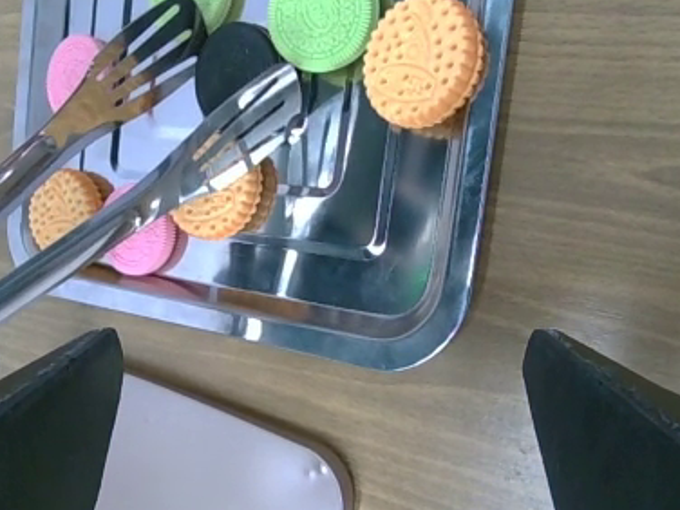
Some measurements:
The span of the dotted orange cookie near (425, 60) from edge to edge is 1.9 inches.
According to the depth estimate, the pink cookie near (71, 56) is 14.0 inches from the camera.
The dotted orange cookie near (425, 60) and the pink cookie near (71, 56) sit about 7.7 inches from each other.
